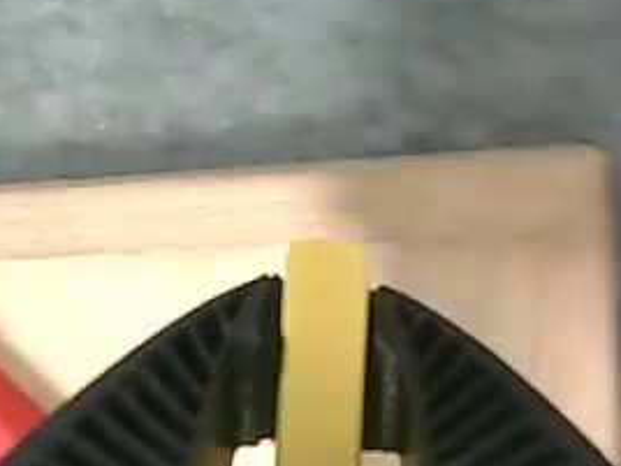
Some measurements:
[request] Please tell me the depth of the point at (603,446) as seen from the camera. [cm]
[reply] about 14.4 cm
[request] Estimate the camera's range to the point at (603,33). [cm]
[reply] about 13.7 cm
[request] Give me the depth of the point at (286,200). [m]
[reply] about 0.151 m
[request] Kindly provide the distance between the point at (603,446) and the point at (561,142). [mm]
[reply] about 42 mm
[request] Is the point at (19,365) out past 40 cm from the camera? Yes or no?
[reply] no
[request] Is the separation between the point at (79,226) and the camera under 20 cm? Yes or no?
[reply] yes
